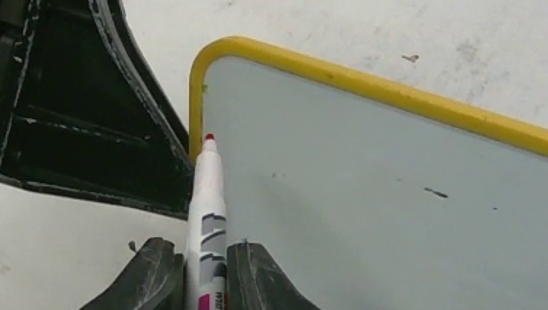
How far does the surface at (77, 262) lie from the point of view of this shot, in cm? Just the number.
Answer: 41
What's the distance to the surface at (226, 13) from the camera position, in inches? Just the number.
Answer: 21
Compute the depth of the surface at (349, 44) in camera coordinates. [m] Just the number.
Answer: 0.48
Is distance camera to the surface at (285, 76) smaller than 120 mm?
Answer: Nope
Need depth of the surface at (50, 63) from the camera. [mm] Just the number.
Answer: 207
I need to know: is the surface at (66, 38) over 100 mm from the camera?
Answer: Yep
